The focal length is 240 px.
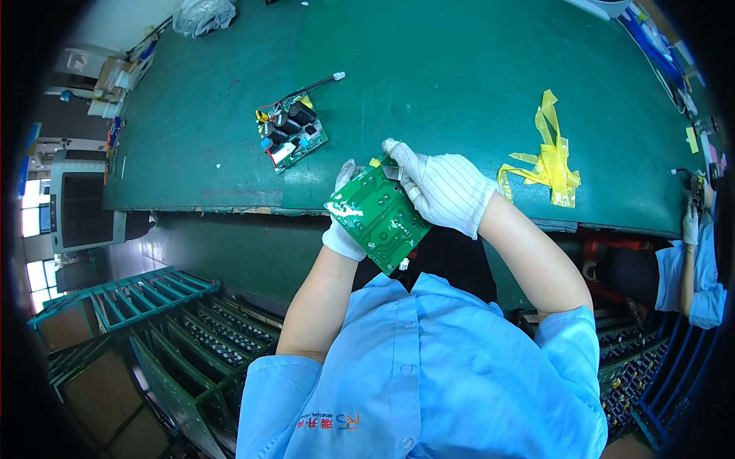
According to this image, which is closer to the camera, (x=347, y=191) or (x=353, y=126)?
(x=347, y=191)

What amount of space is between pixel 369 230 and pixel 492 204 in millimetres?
148

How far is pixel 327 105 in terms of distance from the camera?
0.382 metres

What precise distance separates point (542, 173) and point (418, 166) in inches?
9.56

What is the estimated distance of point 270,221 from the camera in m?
1.255

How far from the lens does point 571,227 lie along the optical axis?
12.19 inches

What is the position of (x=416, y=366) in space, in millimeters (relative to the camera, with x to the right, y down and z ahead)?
(44, 147, 219)

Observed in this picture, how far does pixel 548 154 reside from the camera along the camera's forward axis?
0.971 feet

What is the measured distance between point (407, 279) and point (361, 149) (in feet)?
0.862

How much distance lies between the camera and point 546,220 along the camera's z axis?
322 millimetres

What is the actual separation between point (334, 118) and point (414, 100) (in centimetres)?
14.4

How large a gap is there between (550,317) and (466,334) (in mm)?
119

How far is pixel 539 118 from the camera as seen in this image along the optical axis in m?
0.306

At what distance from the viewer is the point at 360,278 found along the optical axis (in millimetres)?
546

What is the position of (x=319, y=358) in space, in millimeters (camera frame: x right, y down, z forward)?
(-82, 187, 299)

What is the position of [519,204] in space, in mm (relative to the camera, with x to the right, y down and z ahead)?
(234, -41, 330)

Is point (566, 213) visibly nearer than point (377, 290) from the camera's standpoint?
Yes

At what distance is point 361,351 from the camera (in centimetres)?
24.8

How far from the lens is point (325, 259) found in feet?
1.067

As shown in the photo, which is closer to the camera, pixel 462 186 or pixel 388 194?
pixel 462 186

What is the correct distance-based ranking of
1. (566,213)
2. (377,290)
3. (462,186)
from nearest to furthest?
(462,186) → (566,213) → (377,290)

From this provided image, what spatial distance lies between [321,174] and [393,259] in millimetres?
201

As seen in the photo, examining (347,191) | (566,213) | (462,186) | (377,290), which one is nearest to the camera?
(462,186)
